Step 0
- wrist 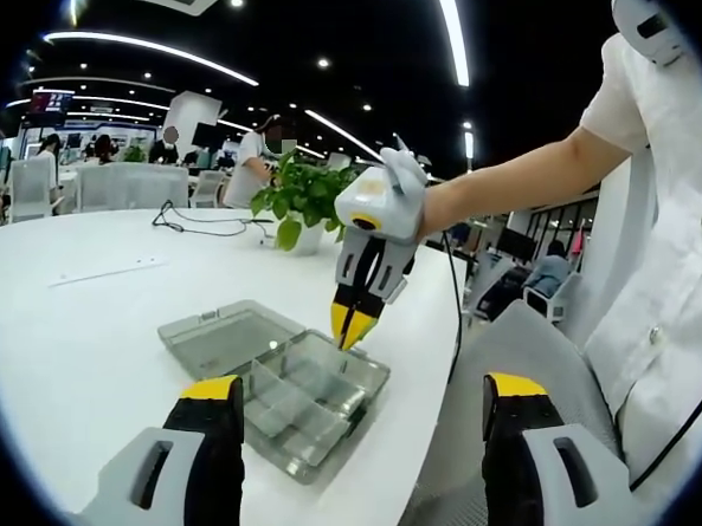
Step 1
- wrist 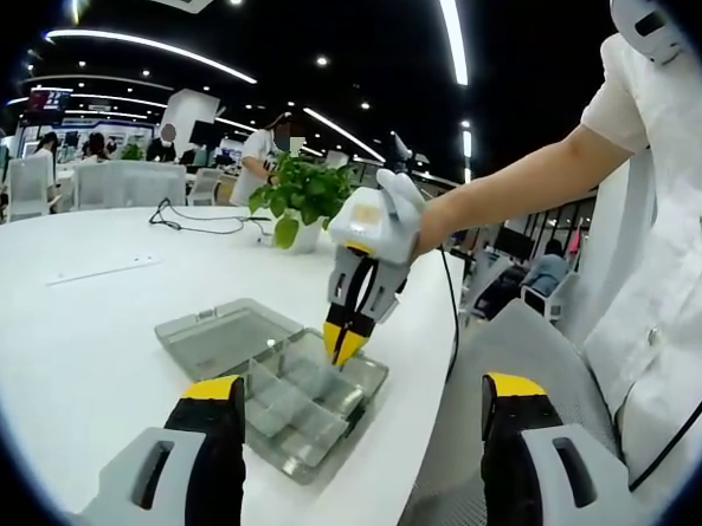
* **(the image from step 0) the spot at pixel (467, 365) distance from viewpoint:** 0.35 metres.
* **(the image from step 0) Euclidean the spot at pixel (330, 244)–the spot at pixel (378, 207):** 0.82 metres.
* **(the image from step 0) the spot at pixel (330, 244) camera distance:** 1.01 metres.
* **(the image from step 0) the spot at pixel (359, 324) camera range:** 0.25 metres.
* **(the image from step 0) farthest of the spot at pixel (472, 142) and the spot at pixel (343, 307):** The spot at pixel (472, 142).
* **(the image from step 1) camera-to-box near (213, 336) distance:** 0.26 metres.
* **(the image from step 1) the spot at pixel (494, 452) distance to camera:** 0.06 metres.
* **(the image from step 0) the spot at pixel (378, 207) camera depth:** 0.20 metres.
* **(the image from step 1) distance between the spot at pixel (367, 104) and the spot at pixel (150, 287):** 4.69 metres.
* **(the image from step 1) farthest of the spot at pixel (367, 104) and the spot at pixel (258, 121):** The spot at pixel (258, 121).
